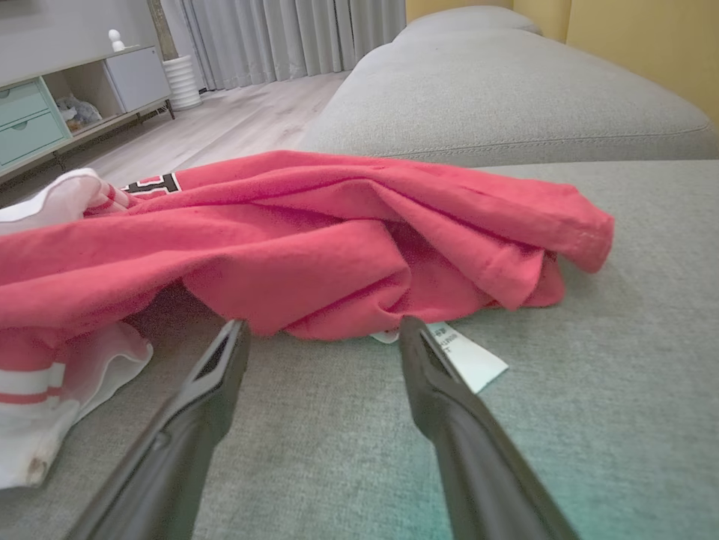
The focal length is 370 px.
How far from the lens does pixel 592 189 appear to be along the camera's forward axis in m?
0.25

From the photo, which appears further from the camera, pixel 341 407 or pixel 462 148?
pixel 462 148

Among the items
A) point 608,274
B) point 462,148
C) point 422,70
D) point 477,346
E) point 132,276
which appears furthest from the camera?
point 422,70

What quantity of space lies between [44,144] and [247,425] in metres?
2.38

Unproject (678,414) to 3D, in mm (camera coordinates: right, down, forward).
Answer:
(99, 45, 118)

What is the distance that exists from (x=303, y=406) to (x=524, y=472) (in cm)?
8.5

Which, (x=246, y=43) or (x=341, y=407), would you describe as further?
(x=246, y=43)

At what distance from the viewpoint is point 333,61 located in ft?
11.03

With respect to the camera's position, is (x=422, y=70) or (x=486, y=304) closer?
(x=486, y=304)

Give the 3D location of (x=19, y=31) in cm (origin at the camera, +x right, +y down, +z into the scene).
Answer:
(-188.5, -133.8, 187.2)

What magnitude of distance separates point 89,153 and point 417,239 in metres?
2.82

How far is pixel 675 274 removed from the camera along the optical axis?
0.561ft

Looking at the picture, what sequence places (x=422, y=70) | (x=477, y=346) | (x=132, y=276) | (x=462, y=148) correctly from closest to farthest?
(x=132, y=276)
(x=477, y=346)
(x=462, y=148)
(x=422, y=70)

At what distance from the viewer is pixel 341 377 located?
0.455ft

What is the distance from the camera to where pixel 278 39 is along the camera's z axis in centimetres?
332.0

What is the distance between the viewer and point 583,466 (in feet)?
0.35

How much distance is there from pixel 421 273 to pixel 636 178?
0.664 feet

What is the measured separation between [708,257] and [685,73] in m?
0.59

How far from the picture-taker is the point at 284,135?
1.92 m

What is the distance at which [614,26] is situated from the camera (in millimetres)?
880

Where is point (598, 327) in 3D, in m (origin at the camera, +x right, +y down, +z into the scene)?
(0.092, 0.022, 0.149)

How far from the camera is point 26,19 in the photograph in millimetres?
1909

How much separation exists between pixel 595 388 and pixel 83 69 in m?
2.98
